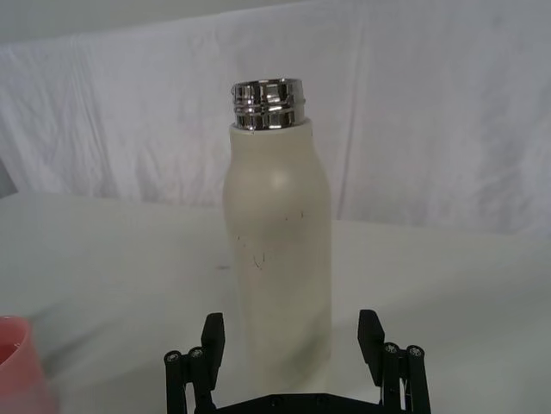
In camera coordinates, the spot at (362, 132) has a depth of 52.1 centimeters.
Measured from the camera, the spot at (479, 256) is 41.6 centimeters away.
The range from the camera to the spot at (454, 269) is 39.7 centimeters.
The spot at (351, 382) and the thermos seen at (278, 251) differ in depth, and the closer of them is the thermos seen at (278, 251).
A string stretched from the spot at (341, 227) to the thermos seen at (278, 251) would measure 35.0 centimeters.
